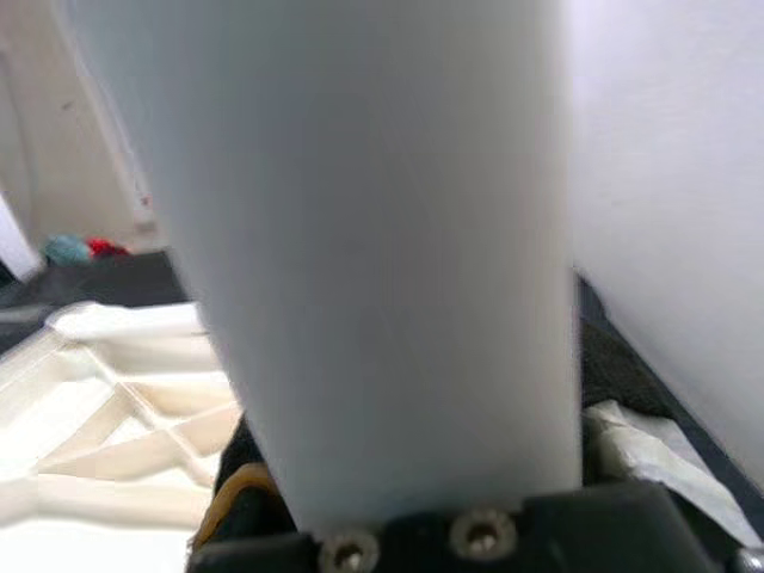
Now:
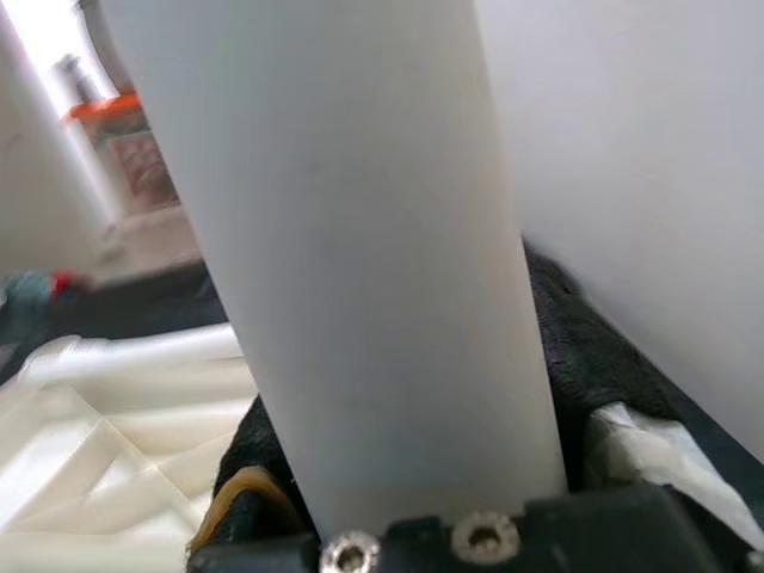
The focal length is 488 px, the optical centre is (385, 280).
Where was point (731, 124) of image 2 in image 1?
out of view
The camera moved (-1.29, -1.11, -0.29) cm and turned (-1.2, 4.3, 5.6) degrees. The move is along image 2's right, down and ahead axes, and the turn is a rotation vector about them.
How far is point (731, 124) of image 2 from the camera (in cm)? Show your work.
In image 1: out of view, so can't triangulate
Estimated depth ≈ 27.2 cm
